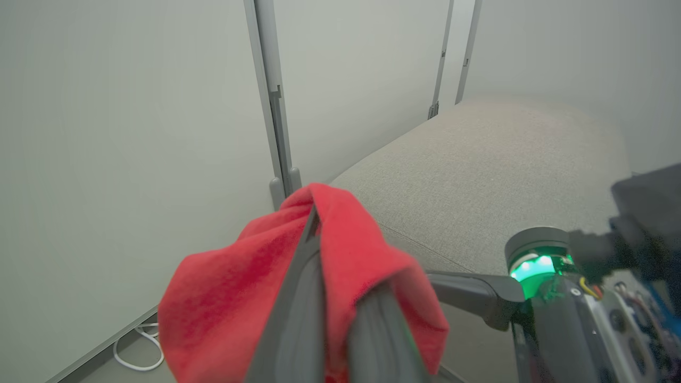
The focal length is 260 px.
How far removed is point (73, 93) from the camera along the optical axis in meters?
0.391

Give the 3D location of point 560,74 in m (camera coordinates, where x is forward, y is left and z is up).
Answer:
(1.047, -0.912, 0.457)

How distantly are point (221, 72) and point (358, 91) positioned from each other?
52.0 centimetres

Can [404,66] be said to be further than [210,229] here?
Yes

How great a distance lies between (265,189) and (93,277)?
428 millimetres

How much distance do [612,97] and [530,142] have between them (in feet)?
2.243

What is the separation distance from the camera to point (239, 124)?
0.643m

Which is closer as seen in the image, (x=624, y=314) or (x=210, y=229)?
(x=624, y=314)

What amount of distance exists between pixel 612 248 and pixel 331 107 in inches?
33.78

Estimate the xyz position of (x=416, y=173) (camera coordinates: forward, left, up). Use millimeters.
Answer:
(554, -161, 23)

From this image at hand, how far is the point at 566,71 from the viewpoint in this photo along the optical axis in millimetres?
1025

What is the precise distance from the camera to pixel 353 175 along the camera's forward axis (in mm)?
594

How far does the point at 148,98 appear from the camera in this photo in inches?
18.72

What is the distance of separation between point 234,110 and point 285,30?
241 millimetres

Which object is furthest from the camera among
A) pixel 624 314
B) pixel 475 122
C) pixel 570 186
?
pixel 475 122

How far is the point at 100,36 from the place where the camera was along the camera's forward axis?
394 millimetres

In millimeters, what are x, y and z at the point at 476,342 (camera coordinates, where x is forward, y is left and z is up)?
(382, -203, -238)

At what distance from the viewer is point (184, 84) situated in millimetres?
515

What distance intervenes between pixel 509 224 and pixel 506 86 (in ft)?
3.591

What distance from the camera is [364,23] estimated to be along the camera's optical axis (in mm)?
846

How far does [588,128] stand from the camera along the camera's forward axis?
0.751 meters

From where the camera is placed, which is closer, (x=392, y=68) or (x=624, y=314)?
(x=624, y=314)

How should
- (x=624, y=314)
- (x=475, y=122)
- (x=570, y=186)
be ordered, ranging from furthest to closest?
(x=475, y=122) → (x=570, y=186) → (x=624, y=314)
